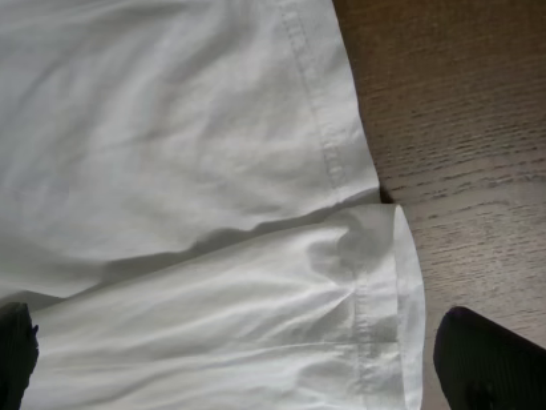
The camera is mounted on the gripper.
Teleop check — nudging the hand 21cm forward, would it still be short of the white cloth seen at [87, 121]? nope
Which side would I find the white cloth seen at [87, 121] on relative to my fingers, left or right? It's left for the white cloth seen at [87, 121].
